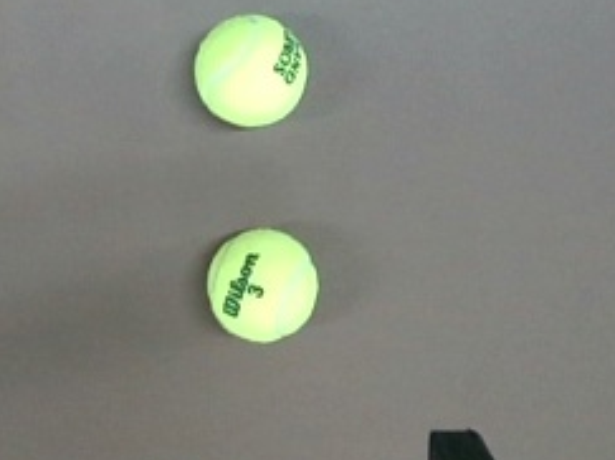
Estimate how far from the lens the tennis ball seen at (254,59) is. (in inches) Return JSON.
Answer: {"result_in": 22.2}
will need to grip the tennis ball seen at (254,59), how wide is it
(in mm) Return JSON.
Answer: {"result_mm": 65}
